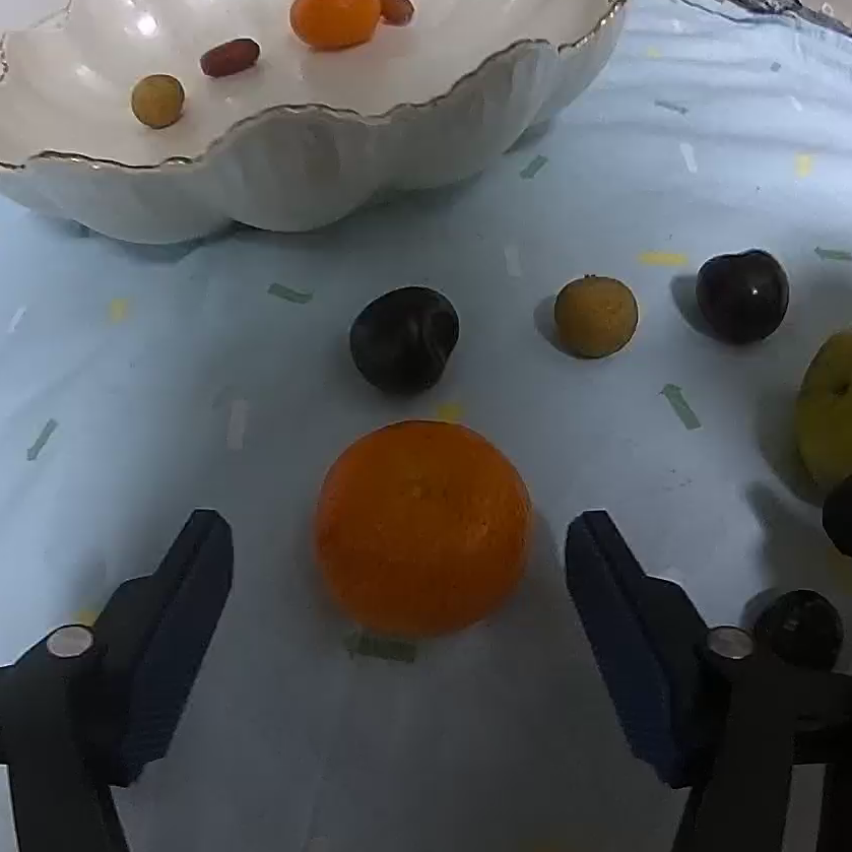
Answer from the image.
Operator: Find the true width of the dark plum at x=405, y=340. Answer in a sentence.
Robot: The physical width of the dark plum at x=405, y=340 comes out to 0.030 m.
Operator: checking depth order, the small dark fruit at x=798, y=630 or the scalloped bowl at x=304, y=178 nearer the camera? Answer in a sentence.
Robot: Checking the small dark fruit at x=798, y=630 against the scalloped bowl at x=304, y=178, the one with less depth is the small dark fruit.
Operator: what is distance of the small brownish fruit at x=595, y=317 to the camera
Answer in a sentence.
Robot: The camera depth at the small brownish fruit at x=595, y=317 is 0.158 m.
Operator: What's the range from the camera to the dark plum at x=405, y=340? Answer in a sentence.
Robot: In this image, the depth of the dark plum at x=405, y=340 is roughly 0.155 m.
